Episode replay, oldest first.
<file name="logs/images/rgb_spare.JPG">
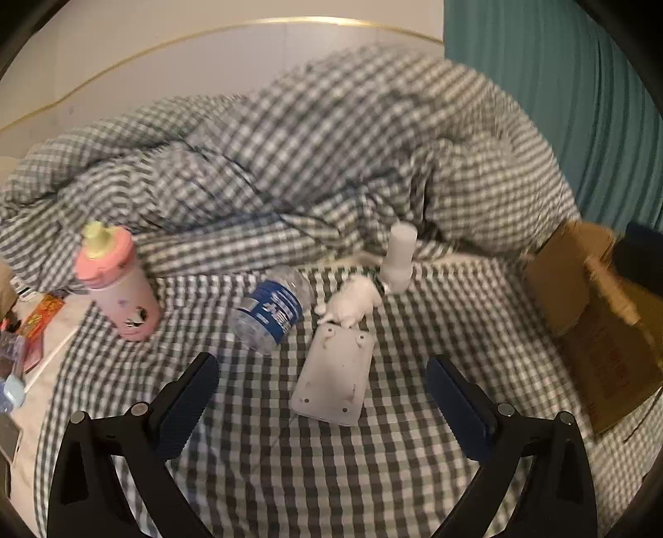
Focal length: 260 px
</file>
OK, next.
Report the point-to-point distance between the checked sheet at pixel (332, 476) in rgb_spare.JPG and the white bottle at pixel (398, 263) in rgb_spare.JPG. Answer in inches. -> 9.7 inches.
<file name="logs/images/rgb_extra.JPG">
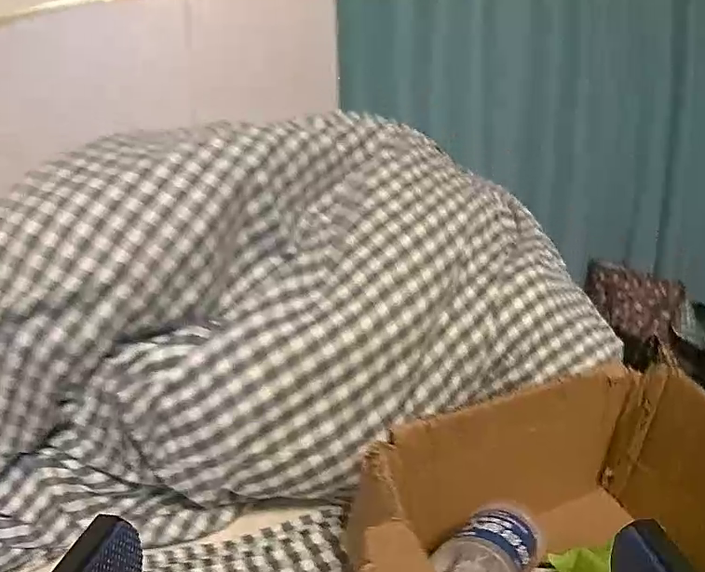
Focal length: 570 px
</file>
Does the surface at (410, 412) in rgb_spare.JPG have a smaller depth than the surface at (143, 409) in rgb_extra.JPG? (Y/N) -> Y.
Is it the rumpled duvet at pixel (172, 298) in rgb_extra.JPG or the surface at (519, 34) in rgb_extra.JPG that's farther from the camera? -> The surface at (519, 34) in rgb_extra.JPG.
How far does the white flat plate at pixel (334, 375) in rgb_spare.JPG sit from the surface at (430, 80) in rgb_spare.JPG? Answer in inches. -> 14.7 inches.
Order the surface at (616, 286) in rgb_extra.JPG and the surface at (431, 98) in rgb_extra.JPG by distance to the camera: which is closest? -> The surface at (431, 98) in rgb_extra.JPG.
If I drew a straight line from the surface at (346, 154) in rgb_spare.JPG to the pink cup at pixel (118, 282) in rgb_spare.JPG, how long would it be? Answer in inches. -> 12.0 inches.
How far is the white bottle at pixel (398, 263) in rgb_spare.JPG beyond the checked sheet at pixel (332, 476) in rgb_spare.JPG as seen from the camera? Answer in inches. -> 5.1 inches.
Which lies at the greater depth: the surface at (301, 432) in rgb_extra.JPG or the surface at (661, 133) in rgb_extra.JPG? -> The surface at (661, 133) in rgb_extra.JPG.
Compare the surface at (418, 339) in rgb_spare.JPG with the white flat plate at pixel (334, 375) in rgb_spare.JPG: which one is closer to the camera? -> The white flat plate at pixel (334, 375) in rgb_spare.JPG.
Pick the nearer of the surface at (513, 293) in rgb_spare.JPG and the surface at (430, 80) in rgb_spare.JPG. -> The surface at (430, 80) in rgb_spare.JPG.
